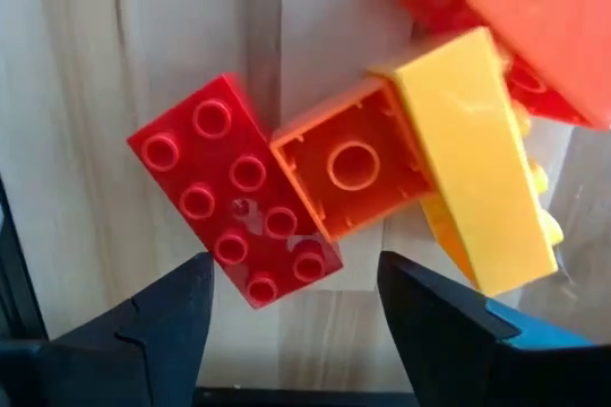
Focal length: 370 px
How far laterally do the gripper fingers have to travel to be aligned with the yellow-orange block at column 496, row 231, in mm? 42 mm to the right
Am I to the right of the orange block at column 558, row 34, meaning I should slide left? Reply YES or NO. NO
